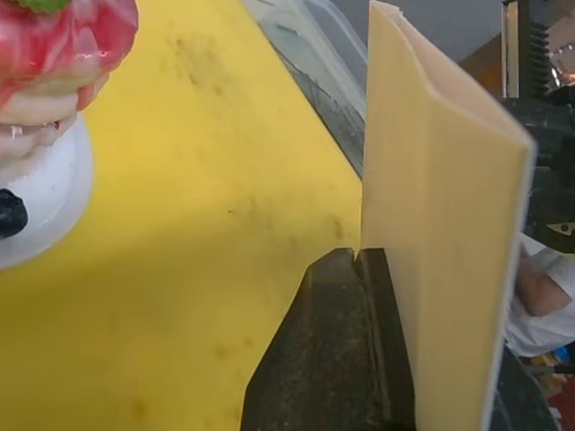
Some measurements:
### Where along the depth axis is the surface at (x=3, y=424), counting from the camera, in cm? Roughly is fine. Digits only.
13

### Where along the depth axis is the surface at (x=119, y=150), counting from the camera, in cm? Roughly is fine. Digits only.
23

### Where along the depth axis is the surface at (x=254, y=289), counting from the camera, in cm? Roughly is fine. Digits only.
25

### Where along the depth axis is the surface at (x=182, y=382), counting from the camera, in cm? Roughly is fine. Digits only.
18

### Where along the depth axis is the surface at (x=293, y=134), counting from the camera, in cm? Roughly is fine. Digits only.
39

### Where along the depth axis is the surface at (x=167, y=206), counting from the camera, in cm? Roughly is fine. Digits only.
23

